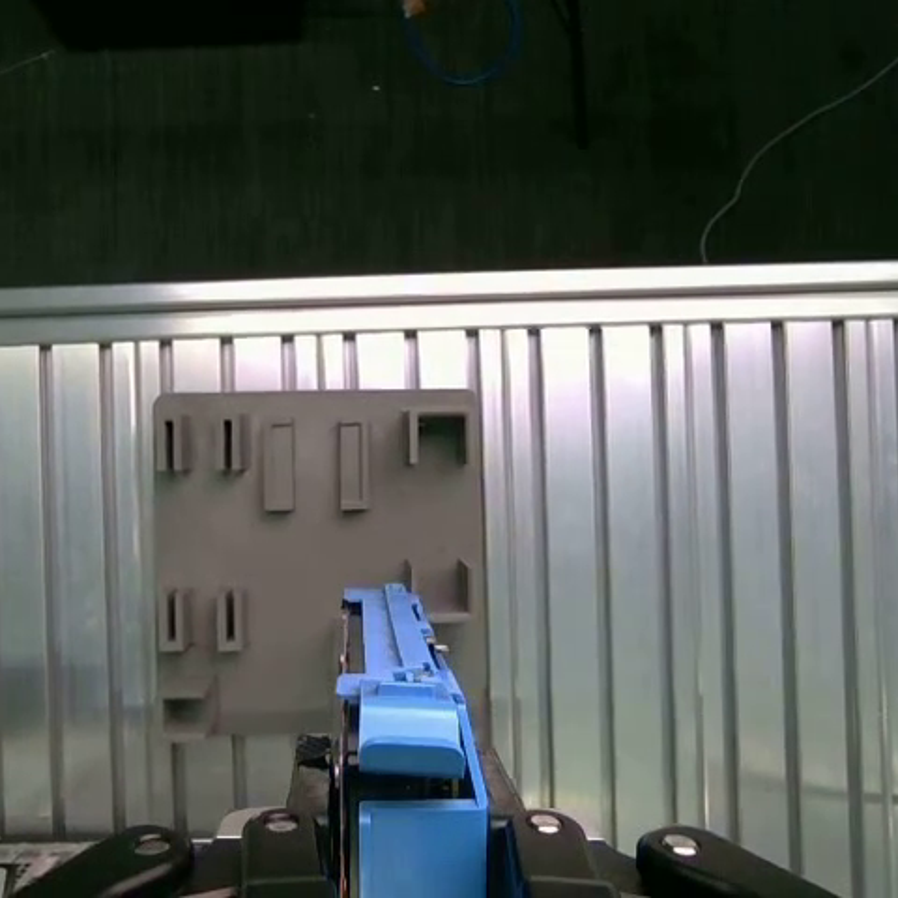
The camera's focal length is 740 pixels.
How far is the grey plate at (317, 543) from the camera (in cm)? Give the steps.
Real size: about 21.0 cm
Edge pixels: (153, 568), (484, 556)
Size in pixels = sqrt((484 - 153)^2 + (568 - 556)^2) = 331 px
Depth = focal length * real size / size in pixels = 740 * 21.0 / 331 = 46.9 cm
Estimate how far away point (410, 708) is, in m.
0.124
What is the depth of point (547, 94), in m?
1.292
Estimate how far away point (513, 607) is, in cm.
47.8
